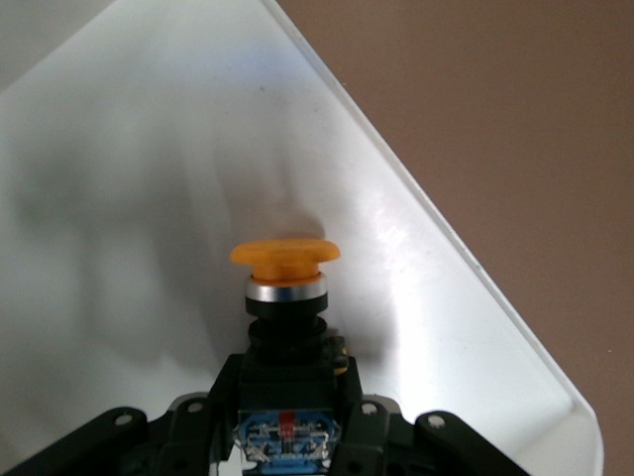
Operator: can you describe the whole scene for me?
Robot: a black gripper at the bottom of the view has a push button with an orange mushroom-shaped top between its jaws. behind it is a smooth whitish tray or bin with soft shadows on it, and a plain brown surface shows on the right.
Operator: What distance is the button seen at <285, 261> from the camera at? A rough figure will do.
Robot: Around 14 cm
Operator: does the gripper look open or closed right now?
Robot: closed around something
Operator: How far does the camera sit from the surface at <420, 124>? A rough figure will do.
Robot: Around 17 cm
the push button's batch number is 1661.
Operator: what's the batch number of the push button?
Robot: 1661
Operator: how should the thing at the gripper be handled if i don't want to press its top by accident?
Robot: hold it by the black body and keep clear of the mushroom-shaped top.
